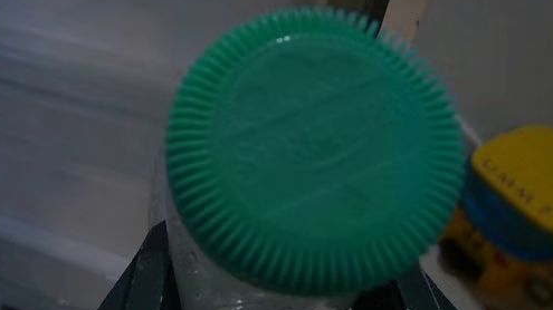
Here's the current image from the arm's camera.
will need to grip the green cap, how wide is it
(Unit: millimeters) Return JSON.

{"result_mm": 40}

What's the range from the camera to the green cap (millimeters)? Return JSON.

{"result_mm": 63}

